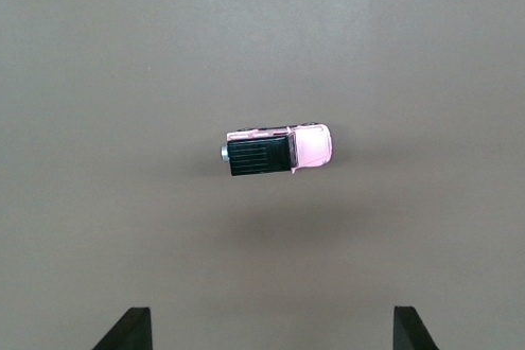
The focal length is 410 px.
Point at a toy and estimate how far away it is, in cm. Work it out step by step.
Location: (292, 149)
Edges: (274, 128), (278, 171)
Size in the image = √((278 − 274)² + (171 − 128)²) = 43 px
Actual size ≈ 5.1 cm
Distance from the camera = focal length × actual size / size in the image = 410 × 5.1 / 43 = 48.6 cm
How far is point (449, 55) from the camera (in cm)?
50.4
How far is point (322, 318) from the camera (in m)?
0.576
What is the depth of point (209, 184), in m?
0.537
